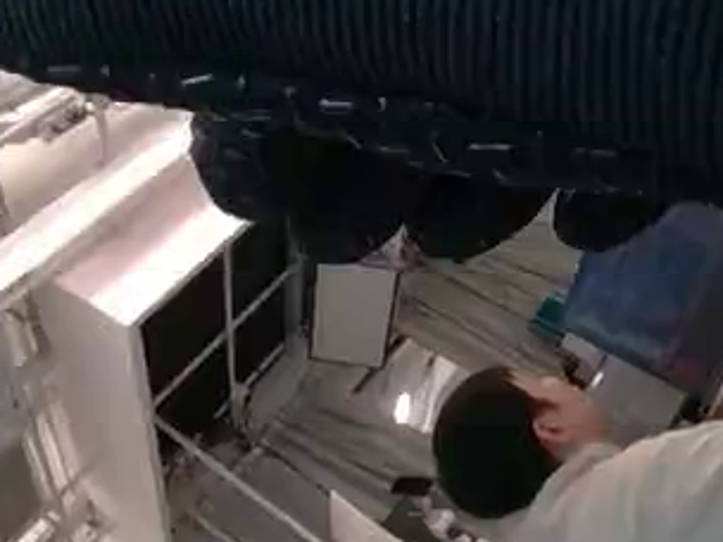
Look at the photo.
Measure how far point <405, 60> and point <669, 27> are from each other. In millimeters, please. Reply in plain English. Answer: The estimated distance from point <669, 27> to point <405, 60> is 19 mm.
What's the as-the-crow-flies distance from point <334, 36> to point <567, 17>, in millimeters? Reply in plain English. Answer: The distance of point <334, 36> from point <567, 17> is about 18 mm.
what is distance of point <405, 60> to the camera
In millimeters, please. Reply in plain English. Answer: The depth at point <405, 60> is 73 mm.
